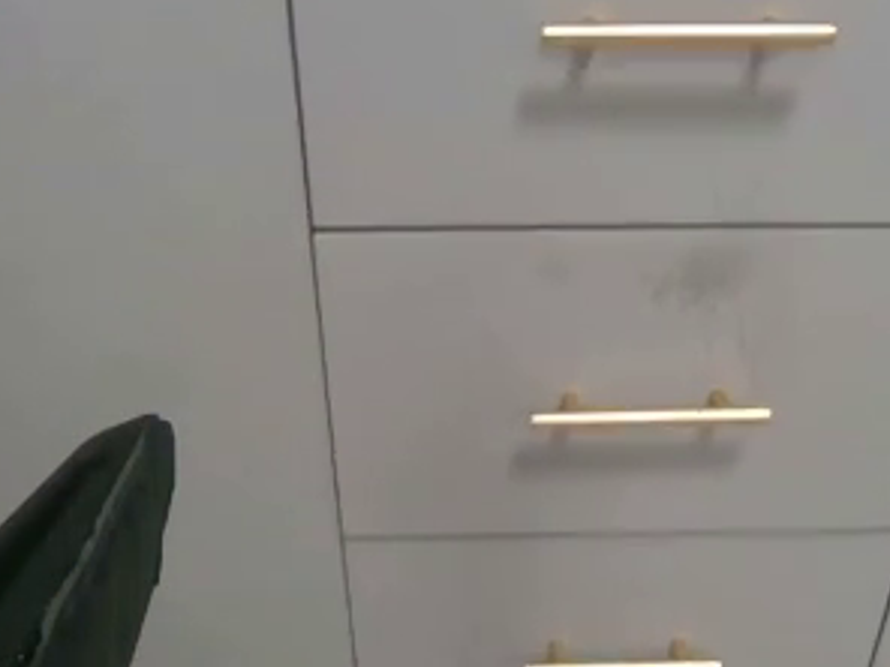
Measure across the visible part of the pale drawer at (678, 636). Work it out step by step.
Actual span ≈ 41.0 cm
Opposite edges: (360, 641), (877, 633)
Apparent span = √((877 − 360)² + (641 − 633)²) = 517 px
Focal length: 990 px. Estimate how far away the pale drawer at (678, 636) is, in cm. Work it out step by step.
Depth = focal length × actual span ÷ apparent span = 990 × 41.0 ÷ 517 = 78.5 cm
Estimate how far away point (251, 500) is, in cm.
68.9
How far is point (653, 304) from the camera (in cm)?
60.8
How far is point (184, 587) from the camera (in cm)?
73.7
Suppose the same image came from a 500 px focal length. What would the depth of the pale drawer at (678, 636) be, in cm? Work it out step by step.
Depth = focal length × actual span ÷ apparent span = 500 × 41.0 ÷ 517 = 39.7 cm
